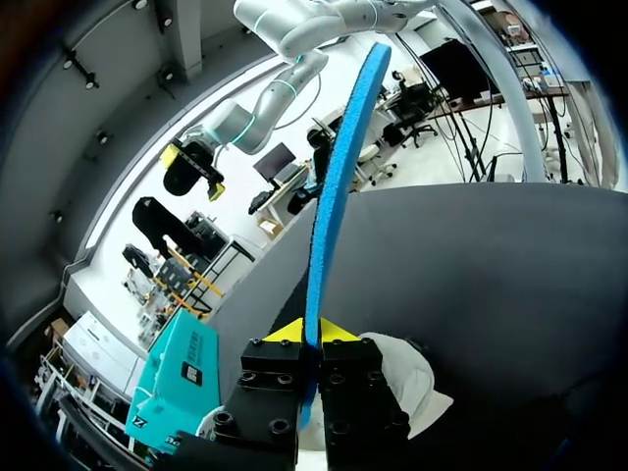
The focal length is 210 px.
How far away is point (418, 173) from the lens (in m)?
2.040

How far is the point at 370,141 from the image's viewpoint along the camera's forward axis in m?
3.538

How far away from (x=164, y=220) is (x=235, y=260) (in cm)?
144.1

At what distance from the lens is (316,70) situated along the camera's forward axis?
524 millimetres

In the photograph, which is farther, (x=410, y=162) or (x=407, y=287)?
(x=410, y=162)

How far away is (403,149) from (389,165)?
0.583 metres

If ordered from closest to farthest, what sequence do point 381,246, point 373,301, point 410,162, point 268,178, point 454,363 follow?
1. point 454,363
2. point 373,301
3. point 381,246
4. point 410,162
5. point 268,178

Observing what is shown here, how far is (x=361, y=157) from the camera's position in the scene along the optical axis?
2439 mm

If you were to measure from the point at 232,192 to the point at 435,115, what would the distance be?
2776 mm

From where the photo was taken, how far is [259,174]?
2.865 m

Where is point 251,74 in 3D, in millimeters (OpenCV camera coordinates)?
(-961, -2640, 2392)

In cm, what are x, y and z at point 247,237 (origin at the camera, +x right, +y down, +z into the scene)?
(-98.1, -4.3, 304.9)

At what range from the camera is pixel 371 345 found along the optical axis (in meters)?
0.081

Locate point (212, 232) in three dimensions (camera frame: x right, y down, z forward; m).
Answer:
(-1.277, -0.111, 2.438)

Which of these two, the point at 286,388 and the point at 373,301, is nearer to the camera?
the point at 286,388

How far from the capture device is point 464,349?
14.9 cm

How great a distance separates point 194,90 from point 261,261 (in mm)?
3020

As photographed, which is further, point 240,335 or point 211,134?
point 240,335

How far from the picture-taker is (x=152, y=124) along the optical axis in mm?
1936

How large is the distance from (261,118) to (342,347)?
578mm

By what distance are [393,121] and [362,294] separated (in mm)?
4048

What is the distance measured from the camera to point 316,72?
1.743ft

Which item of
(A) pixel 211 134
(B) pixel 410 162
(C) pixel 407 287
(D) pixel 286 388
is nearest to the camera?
(D) pixel 286 388
